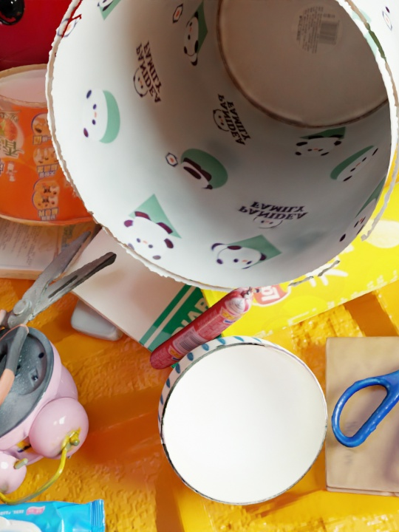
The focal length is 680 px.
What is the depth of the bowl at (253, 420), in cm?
49.1
